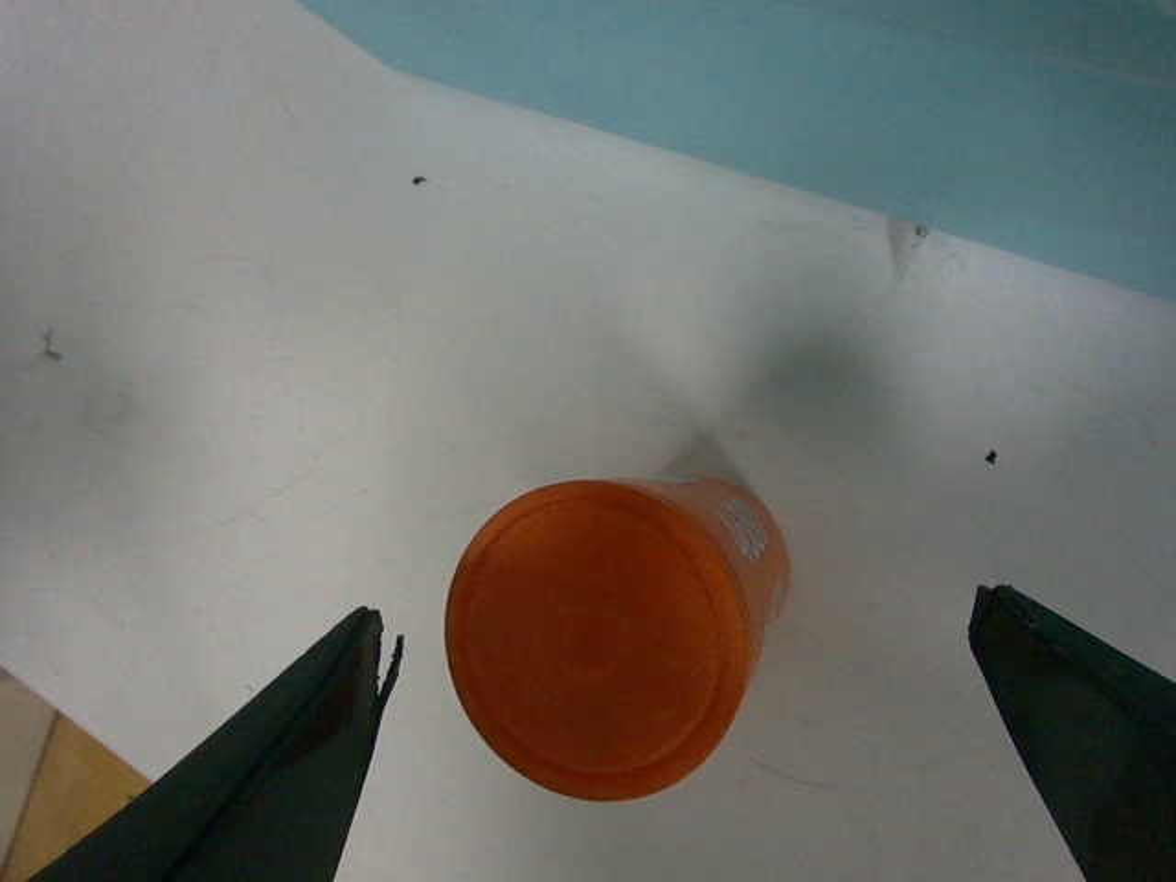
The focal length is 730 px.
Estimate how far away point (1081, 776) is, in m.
0.082
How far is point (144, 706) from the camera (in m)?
0.238
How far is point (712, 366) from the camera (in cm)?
18.1
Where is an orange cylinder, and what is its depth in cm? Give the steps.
Position in the image: (610, 610)
Endpoints: (616, 482), (616, 798)
Apparent size = 798 - 482 = 316 px
Real size: about 4.5 cm
Distance = focal length * real size / apparent size = 730 * 4.5 / 316 = 10.4 cm
